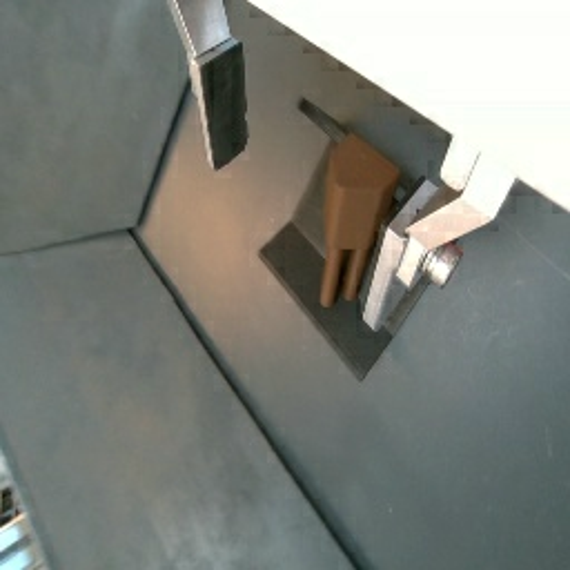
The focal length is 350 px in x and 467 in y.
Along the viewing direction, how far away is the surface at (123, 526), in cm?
It's about 32.5 centimetres away.

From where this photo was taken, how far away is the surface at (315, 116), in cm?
Around 24.0 centimetres.

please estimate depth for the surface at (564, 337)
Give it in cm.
Roughly 23.3 centimetres from the viewpoint.

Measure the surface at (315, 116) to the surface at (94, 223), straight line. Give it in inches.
Roughly 12.4 inches.

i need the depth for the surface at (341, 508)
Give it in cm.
Looks like 32.8 centimetres.

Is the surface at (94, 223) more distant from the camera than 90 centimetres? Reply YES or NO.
NO

